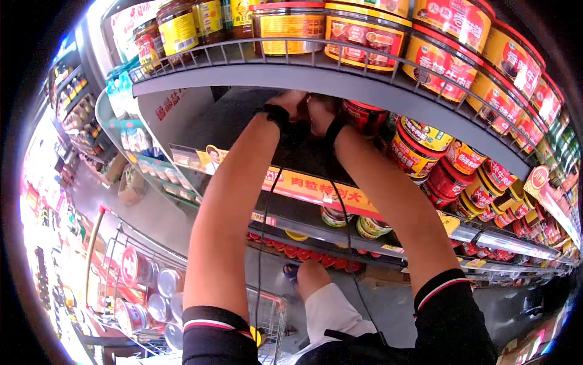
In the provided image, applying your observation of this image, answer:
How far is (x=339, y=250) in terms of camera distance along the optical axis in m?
0.843

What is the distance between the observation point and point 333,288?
25.60 inches

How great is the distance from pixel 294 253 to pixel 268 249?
0.154 meters

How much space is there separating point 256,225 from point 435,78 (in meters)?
0.882

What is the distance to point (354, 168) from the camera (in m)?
0.320

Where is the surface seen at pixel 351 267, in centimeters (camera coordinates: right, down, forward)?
(21.1, 38.2, 87.6)

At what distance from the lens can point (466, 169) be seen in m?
0.261

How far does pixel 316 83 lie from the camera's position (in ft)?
0.607

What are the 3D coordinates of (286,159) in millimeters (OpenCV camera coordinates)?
(-43, -59, 338)

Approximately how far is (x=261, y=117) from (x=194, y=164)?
28.6cm

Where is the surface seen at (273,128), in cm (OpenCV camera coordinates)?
(-6.0, -10.2, 29.0)

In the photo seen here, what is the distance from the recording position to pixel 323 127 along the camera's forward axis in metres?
0.328

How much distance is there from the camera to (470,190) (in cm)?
30.4

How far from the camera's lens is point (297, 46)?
176 mm

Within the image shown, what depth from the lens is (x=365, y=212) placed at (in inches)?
14.85
